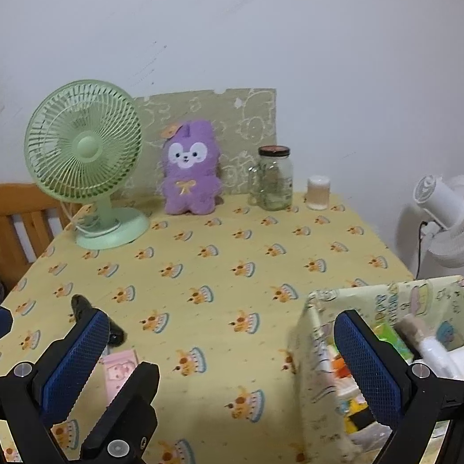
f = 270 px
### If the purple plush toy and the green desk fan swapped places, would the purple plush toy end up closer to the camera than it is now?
yes

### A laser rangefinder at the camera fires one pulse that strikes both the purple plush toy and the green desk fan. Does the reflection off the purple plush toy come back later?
yes

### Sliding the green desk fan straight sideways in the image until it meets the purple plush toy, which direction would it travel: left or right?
right

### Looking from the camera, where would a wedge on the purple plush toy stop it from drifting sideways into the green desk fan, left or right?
left

